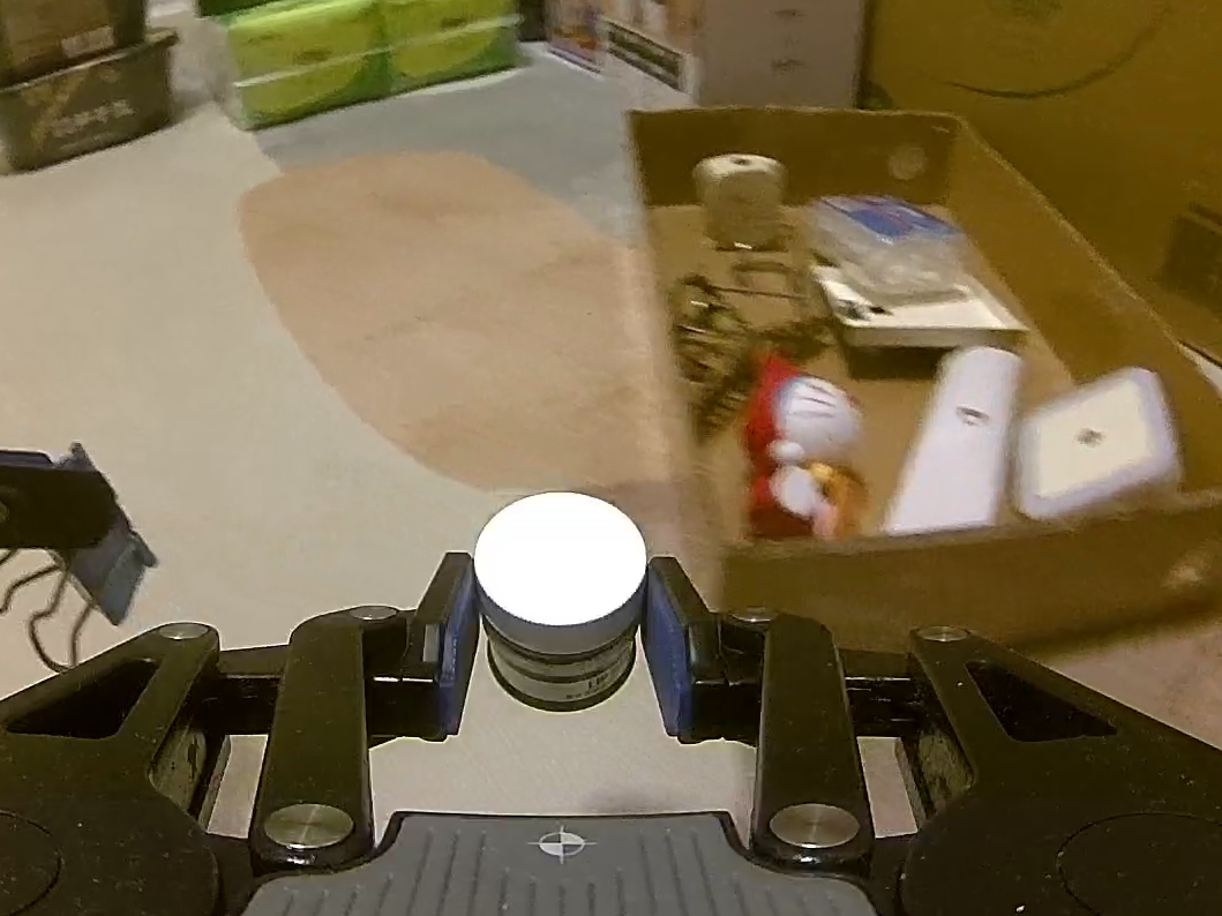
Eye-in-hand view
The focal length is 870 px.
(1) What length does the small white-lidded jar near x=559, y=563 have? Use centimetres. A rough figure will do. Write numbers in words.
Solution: four centimetres
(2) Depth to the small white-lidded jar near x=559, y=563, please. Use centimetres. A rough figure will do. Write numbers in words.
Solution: thirteen centimetres
